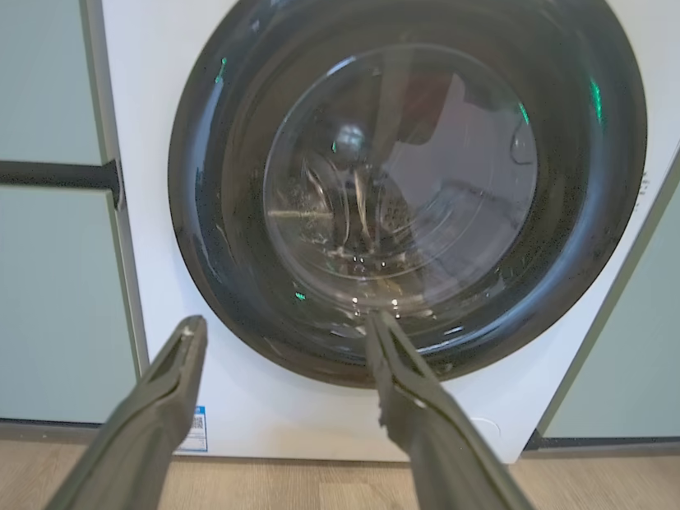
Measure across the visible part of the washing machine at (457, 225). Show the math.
Real size ≈ 60.1 cm
Opposite edges: (129, 225), (640, 225)
Apparent size = 640 - 129 = 511 px
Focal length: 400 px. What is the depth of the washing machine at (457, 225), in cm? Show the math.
Depth = focal length * real size / apparent size = 400 * 60.1 / 511 = 47.0 cm
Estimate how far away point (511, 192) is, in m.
0.450
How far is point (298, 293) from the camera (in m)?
0.503
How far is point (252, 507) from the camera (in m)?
0.620
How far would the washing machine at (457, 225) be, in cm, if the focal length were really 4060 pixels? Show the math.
Depth = focal length * real size / apparent size = 4060 * 60.1 / 511 = 477.5 cm
